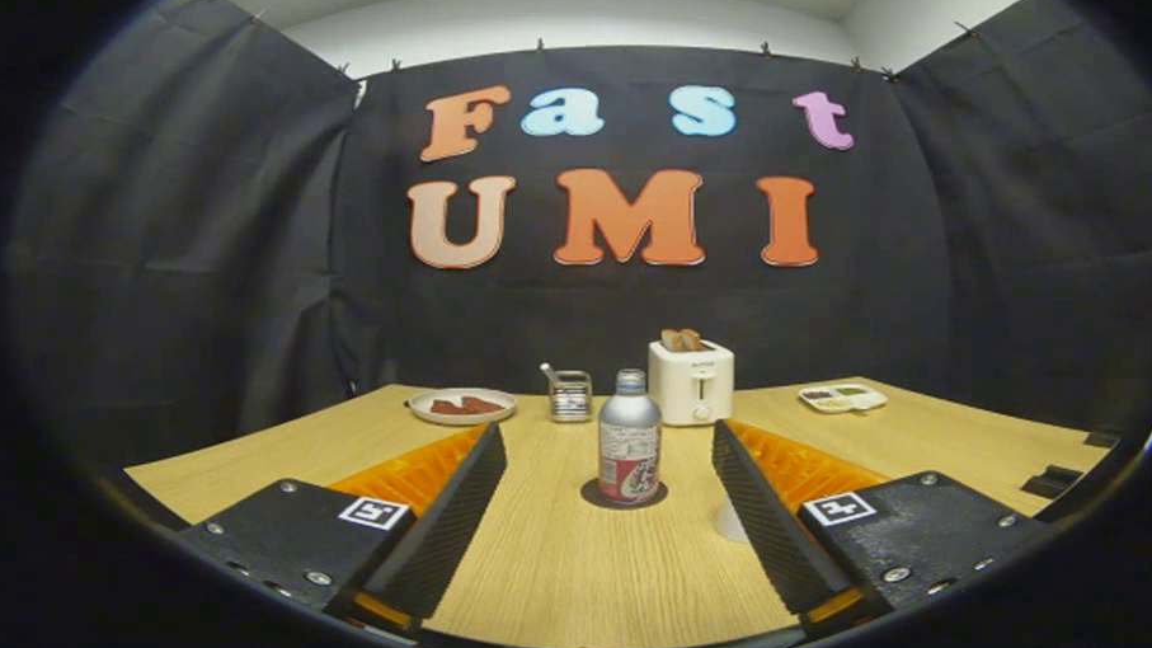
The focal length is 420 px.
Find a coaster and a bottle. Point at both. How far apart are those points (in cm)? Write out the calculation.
Coaster: pixel (593, 497), depth ≈ 41.1 cm
Bottle: pixel (629, 442), depth ≈ 38.1 cm
Difference in the image plane ≈ 10.2 cm
Depth difference = 41.1 − 38.1 = 3.0 cm
Distance = √(difference in the image plane² + depth difference²) = √(10.2² + 3.0²) = 10.6 cm
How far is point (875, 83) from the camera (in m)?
0.909
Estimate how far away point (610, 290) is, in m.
0.998
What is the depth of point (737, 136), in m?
0.975
